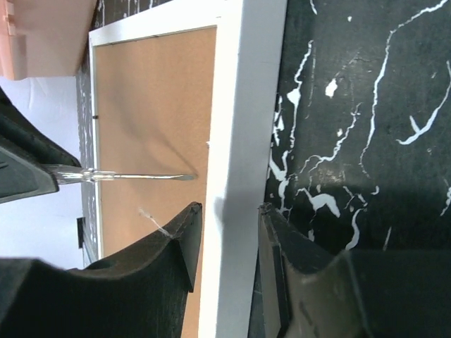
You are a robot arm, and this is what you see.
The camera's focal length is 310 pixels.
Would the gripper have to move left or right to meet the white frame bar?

right

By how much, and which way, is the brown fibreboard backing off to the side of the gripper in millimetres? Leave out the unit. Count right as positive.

-60

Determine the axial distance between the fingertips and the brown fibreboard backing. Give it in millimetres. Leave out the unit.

127

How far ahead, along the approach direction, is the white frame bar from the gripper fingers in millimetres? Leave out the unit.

52

